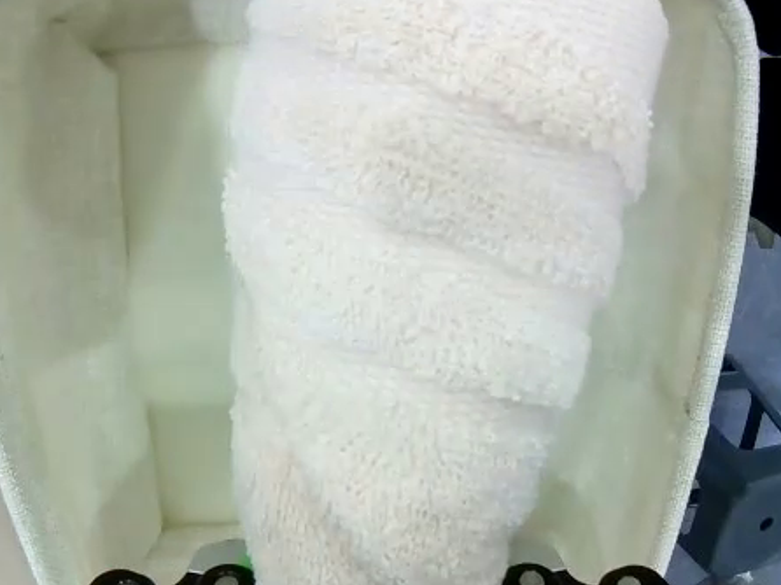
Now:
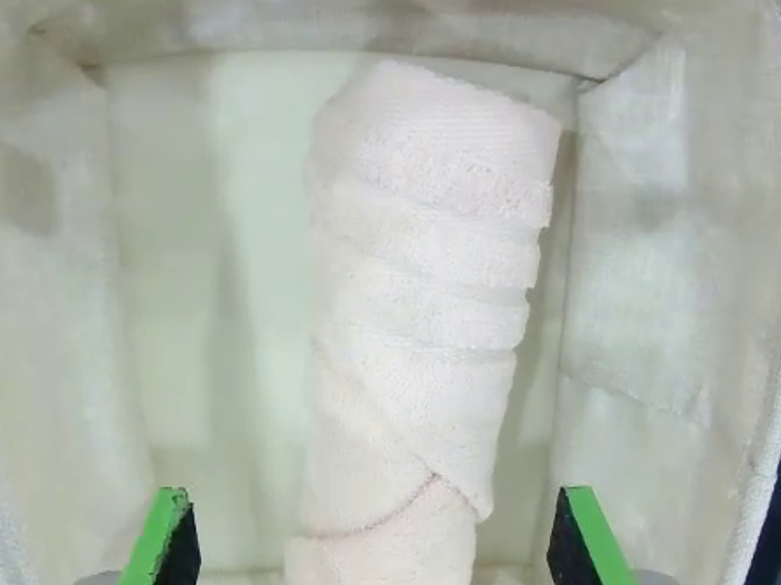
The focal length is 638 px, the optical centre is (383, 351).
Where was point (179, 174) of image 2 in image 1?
[179, 153]
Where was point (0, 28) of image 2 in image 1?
[33, 17]
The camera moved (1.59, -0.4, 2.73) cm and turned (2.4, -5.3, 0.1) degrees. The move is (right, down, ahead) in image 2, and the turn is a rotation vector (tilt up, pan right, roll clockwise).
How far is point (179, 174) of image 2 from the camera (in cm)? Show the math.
Same point in image 1: (179, 153)
Lens distortion: too large to triangulate
Depth by eye ≈ 22.2 cm
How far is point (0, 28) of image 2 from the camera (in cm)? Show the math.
Same point in image 1: (33, 17)
Lens distortion: too large to triangulate
Depth by eye ≈ 13.8 cm
